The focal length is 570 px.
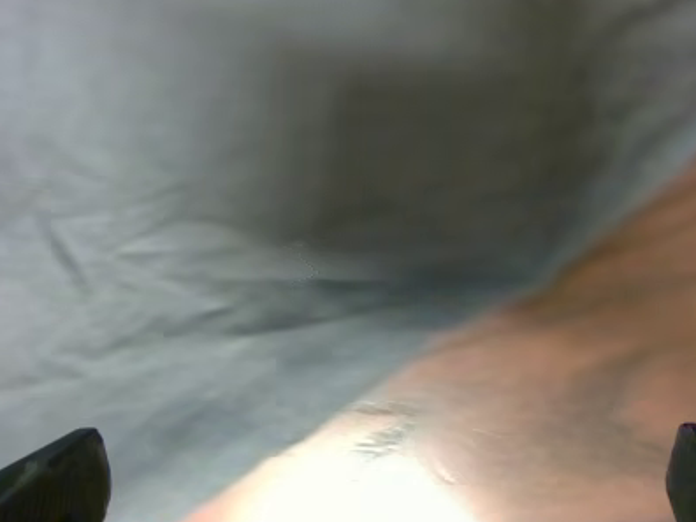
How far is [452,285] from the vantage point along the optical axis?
7.10 inches

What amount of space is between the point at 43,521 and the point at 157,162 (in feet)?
0.44

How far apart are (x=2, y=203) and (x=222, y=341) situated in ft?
0.30

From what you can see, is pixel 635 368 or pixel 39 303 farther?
pixel 39 303

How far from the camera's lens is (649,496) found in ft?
0.56

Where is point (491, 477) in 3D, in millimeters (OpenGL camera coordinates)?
(46, -68, -177)

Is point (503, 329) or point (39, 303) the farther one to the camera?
point (39, 303)

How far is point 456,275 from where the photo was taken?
18.0 cm

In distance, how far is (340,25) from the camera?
7.34 inches

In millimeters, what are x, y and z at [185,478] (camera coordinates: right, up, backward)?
(-53, -72, -191)

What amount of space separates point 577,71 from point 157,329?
160mm

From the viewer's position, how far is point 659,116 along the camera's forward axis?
17.2 centimetres

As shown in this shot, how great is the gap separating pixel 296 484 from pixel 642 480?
10.9cm

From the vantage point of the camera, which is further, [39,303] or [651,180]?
[39,303]

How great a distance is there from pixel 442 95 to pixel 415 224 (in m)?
0.04

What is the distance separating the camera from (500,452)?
0.18 meters

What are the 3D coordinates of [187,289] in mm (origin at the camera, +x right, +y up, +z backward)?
(-53, -9, -192)

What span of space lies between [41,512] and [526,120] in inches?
6.29

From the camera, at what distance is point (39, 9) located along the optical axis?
0.659 feet

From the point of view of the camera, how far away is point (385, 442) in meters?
0.18

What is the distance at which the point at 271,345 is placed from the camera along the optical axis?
0.19 meters
